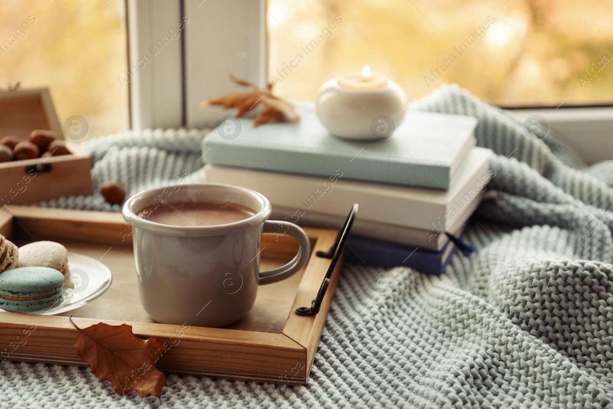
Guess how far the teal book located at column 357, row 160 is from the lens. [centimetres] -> 63.7 cm from the camera.
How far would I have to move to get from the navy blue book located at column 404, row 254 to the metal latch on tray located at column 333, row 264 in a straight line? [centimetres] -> Estimated: 9.4 cm.
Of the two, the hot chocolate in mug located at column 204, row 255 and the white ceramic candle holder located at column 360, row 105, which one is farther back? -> the white ceramic candle holder
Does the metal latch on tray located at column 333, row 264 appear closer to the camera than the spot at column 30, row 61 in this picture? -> Yes
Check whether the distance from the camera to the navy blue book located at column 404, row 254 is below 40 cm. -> No
